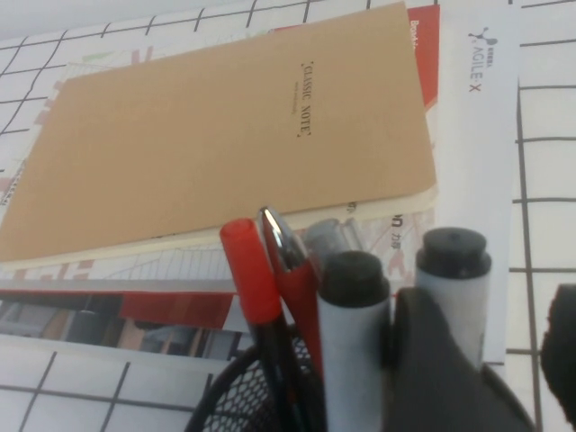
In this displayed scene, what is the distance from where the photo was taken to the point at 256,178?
0.242 meters

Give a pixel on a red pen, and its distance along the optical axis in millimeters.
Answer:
[256, 279], 134 millimeters

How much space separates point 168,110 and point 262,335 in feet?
0.631

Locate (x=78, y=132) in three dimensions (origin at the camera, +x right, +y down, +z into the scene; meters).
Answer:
(-0.116, -0.051, 0.314)

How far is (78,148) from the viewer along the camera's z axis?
0.303 metres

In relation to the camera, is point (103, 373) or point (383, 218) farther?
point (103, 373)

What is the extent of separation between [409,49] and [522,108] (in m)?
0.087

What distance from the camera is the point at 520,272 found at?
257mm

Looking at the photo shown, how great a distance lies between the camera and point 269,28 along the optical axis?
42.0 centimetres

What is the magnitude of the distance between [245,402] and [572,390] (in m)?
0.090

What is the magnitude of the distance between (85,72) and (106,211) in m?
0.144

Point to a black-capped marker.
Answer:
(453,265)

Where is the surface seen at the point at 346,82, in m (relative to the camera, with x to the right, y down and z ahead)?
(0.032, -0.069, 0.269)

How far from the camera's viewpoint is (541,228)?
26.8cm

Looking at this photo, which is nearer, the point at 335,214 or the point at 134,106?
the point at 335,214

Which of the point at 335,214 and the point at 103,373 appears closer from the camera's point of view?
the point at 335,214

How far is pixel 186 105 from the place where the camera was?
295mm

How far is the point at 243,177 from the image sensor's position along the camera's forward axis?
0.245 meters

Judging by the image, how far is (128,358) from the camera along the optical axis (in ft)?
0.919
